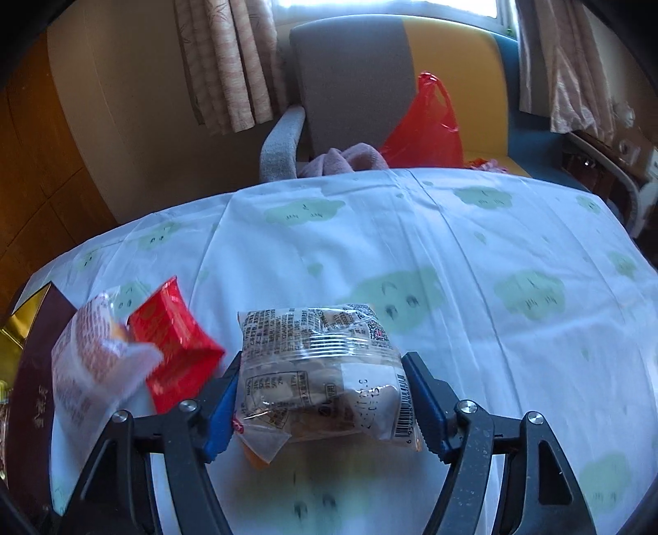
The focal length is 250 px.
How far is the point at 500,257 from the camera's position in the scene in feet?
0.51

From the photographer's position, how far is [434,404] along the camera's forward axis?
0.231ft

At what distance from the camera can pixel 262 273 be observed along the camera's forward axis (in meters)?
0.18

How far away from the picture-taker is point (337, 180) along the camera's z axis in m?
0.25

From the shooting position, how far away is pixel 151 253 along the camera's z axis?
0.23 metres

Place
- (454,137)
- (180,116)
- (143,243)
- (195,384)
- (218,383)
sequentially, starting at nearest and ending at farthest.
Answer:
(218,383) < (195,384) < (143,243) < (454,137) < (180,116)

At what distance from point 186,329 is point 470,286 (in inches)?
7.28

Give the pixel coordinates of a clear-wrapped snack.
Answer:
(317, 375)

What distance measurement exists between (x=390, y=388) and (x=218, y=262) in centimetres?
16.5

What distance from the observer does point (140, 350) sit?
109mm

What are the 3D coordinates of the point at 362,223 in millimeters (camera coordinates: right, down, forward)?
(29, -51, 197)

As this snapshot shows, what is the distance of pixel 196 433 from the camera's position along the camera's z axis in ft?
0.20

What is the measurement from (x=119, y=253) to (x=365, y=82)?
0.81 m

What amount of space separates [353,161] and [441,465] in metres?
0.48

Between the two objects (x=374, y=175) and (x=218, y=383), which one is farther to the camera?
(x=374, y=175)

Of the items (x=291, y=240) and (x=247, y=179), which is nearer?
(x=291, y=240)

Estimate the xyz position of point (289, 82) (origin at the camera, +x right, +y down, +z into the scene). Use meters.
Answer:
(-0.141, -0.760, 0.707)

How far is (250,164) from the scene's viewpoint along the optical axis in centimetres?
108.1

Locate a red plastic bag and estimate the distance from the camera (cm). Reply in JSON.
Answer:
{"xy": [424, 128], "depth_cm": 38.9}
